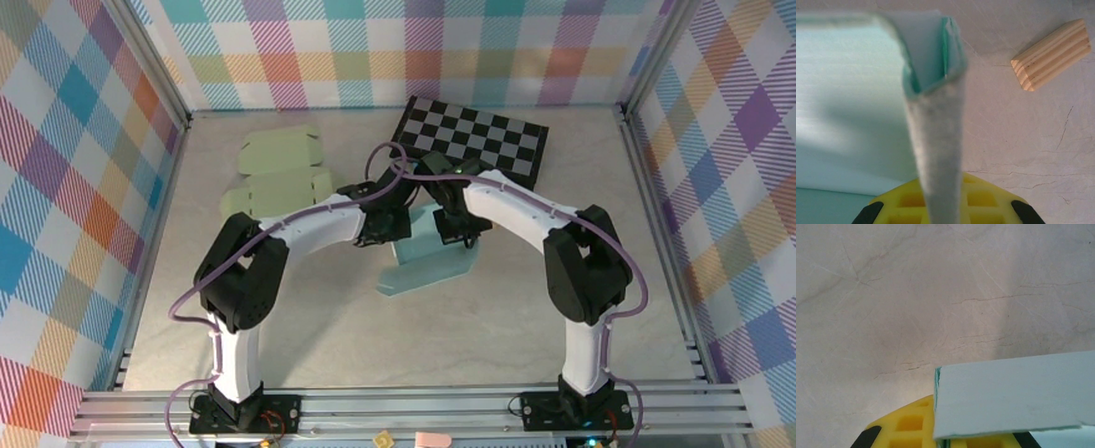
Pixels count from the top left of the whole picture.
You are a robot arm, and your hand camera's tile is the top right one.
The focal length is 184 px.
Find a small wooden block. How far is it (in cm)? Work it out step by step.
Pixel: (1050, 53)
Edges: (1042, 38), (1063, 70)
Apparent size = sqrt((1063 - 1042)**2 + (70 - 38)**2) = 38 px
Actual size ~ 3.1 cm
Distance = focal length * actual size / apparent size = 184 * 3.1 / 38 = 15.0 cm
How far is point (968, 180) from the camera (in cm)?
8.0
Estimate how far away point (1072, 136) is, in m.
0.18
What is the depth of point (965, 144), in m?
0.16
